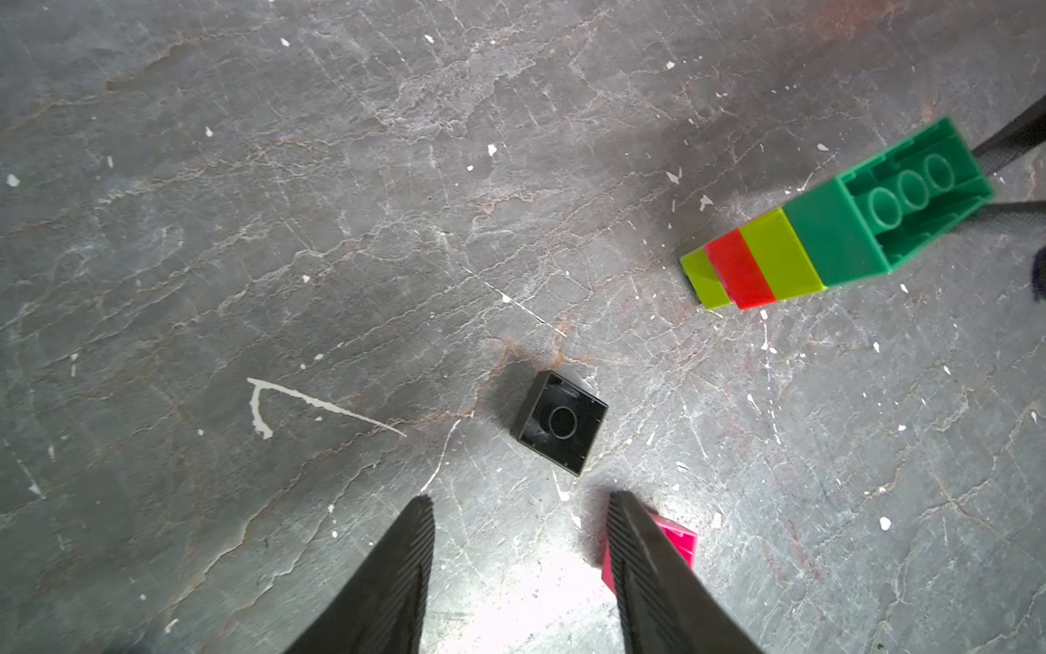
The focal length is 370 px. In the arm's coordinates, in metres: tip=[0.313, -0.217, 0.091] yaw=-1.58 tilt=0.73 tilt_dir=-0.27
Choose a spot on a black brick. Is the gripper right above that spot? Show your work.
Black brick: pixel (561, 421)
Where the gripper would land: (484, 470)
Gap right in the image ≈ 0.031 m
Gap up in the image ≈ 0.021 m
Image right, in the arm's axes = (cos(yaw), sin(yaw)) = (cos(-1.58), sin(-1.58)) = (-0.009, -1.000)
Image up, in the arm's axes = (-sin(yaw), cos(yaw)) = (1.000, -0.009)
Move = gap right * image right + gap up * image up = 0.031 * (-0.009, -1.000) + 0.021 * (1.000, -0.009) = (0.021, -0.031) m
Goal = tip + move = (0.313, -0.217) + (0.021, -0.031) = (0.334, -0.248) m
Length of the move = sqrt(0.021^2 + (-0.031)^2) = 0.037 m
Lined up (within 0.02 m)? 0.037 >= 0.02, so no
